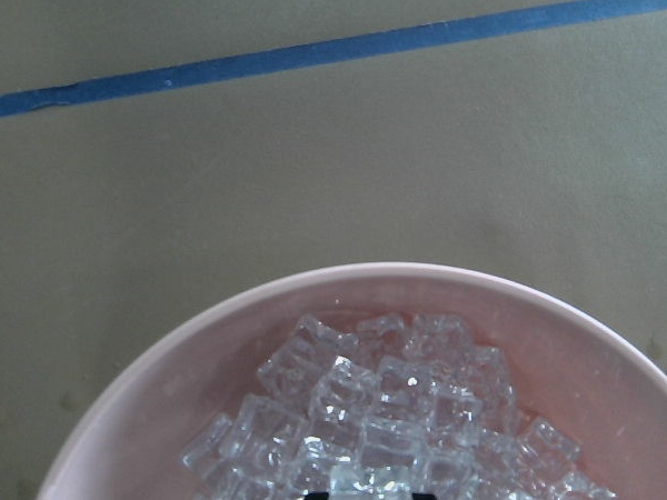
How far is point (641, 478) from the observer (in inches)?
6.70

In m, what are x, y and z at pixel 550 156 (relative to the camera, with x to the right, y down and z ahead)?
(0.099, -0.043, 0.236)

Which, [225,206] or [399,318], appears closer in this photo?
[399,318]

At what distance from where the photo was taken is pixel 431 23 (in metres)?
0.235

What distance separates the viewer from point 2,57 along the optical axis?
232 mm

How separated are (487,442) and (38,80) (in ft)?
0.809

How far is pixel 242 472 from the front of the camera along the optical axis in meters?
0.194

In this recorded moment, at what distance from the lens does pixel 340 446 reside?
0.611ft

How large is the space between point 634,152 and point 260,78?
0.573 ft

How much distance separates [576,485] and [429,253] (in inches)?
4.19

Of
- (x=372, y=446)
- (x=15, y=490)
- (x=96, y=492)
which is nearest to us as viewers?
(x=96, y=492)

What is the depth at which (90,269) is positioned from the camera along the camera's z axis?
233mm

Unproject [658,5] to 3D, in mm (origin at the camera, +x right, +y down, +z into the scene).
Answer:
(150, -113, 237)

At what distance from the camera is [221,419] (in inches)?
7.91

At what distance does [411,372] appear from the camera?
0.189 m

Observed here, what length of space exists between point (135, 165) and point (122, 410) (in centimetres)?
12.7

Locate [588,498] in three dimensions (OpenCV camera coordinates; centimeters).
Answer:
(9.3, 9.1, 18.9)

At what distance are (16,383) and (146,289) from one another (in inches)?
2.89

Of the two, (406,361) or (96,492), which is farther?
(406,361)

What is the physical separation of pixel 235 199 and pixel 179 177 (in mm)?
27

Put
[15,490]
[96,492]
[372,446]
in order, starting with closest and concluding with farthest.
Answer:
1. [96,492]
2. [372,446]
3. [15,490]

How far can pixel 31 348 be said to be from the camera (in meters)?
0.233
